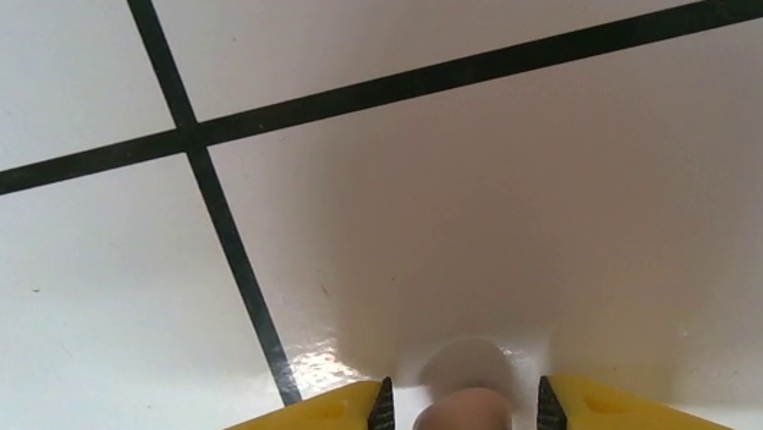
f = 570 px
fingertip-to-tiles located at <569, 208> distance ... 3.7 cm
